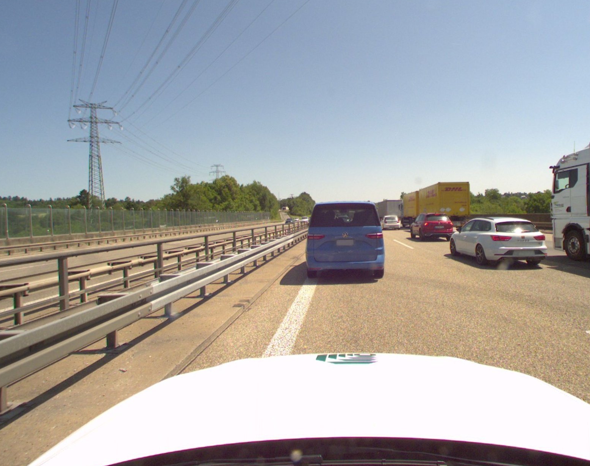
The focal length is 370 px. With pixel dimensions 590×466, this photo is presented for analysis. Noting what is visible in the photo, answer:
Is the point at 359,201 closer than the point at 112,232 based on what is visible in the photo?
Yes

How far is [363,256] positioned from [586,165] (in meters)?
7.95

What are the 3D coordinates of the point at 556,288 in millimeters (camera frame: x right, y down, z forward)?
(5273, 1109, 6847)

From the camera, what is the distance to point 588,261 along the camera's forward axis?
10.4m

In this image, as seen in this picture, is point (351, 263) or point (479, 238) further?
point (479, 238)

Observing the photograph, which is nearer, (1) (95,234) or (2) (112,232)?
(1) (95,234)

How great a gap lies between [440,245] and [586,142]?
27.6 feet

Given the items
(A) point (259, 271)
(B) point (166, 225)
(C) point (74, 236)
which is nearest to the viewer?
(A) point (259, 271)

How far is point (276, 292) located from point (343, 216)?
230 centimetres

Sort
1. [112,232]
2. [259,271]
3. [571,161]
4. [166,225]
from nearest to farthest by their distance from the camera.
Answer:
[259,271]
[571,161]
[112,232]
[166,225]

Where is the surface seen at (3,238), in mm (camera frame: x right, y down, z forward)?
(-20560, 258, 29370)

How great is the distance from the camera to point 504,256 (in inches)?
378

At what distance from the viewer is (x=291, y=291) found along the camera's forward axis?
299 inches

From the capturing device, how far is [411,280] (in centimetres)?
829

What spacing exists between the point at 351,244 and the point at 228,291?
115 inches

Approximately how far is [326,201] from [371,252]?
166 cm

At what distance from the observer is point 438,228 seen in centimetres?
1979

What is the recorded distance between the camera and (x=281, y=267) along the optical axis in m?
10.6

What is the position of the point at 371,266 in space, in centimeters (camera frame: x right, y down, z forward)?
(180, 76, 833)

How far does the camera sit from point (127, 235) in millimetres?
43740

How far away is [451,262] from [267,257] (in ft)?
19.6

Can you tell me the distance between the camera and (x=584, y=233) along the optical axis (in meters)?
10.2

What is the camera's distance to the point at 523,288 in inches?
271
